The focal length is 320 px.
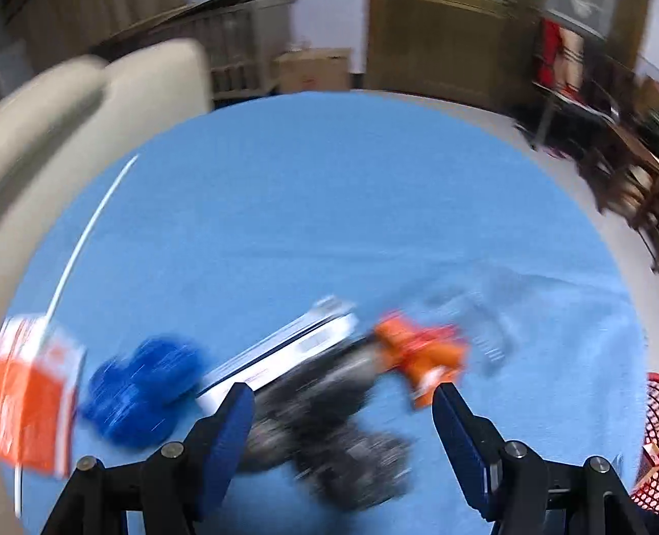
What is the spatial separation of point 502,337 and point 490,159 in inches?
12.17

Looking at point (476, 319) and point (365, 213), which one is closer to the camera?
point (476, 319)

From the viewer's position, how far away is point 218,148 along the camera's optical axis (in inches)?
17.15

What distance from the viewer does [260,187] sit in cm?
36.2

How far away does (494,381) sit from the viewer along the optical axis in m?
0.206

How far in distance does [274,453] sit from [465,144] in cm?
48.5

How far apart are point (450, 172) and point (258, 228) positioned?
0.837 feet

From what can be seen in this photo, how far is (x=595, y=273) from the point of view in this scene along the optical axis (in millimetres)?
274

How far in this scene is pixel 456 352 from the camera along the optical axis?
20.1 centimetres

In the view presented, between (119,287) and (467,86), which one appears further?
(467,86)

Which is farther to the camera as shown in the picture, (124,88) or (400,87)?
(400,87)

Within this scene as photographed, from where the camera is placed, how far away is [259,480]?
0.554 feet

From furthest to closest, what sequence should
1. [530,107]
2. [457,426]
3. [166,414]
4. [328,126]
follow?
1. [530,107]
2. [328,126]
3. [166,414]
4. [457,426]

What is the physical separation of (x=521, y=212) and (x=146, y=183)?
0.512m

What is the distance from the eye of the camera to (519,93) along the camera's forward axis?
6.357 feet

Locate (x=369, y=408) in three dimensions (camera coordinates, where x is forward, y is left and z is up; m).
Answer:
(0.199, -0.027, -0.097)

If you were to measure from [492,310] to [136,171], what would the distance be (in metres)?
0.526

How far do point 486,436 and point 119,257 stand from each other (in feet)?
1.224

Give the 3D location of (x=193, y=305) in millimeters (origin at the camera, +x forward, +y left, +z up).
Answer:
(258, 121, -31)

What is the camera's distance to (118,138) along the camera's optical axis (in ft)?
1.635

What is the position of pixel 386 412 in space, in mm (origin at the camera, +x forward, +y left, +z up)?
(197, -39, -99)

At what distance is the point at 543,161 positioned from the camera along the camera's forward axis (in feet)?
5.419

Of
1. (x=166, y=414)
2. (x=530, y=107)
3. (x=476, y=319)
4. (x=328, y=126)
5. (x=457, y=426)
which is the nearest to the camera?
(x=457, y=426)
